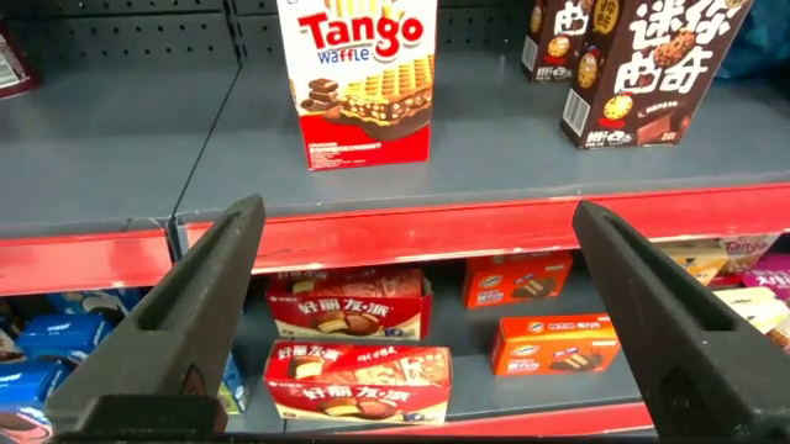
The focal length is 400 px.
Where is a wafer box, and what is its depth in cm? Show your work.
Pixel: (364, 80)
Endpoints: (290, 85), (433, 85)
Apparent size = 433 − 290 = 143 px
Real size ≈ 10.6 cm
Distance = focal length × real size ÷ apparent size = 400 × 10.6 ÷ 143 = 29.7 cm
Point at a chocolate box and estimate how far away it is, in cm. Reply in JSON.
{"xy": [642, 68], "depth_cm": 28.7}
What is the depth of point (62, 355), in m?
0.517
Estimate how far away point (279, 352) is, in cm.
51.8
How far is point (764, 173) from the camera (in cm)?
29.5
